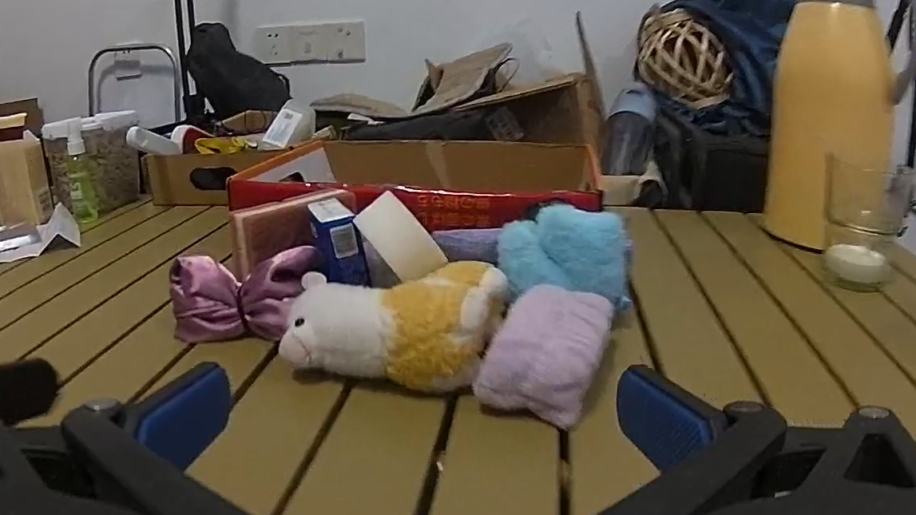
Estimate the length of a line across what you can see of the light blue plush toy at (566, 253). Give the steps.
Actual size ≈ 8.4 cm
Edge pixels: (497, 246), (628, 260)
Size in pixels = √((628 − 497)² + (260 − 246)²) = 132 px
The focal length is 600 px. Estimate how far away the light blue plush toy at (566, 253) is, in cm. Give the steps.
Distance = focal length × actual size / size in pixels = 600 × 8.4 / 132 = 38.2 cm
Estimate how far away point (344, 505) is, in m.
0.231
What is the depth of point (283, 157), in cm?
62.4
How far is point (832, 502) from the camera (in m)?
0.054
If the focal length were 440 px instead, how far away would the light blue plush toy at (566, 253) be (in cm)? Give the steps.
Distance = focal length × actual size / size in pixels = 440 × 8.4 / 132 = 28.0 cm
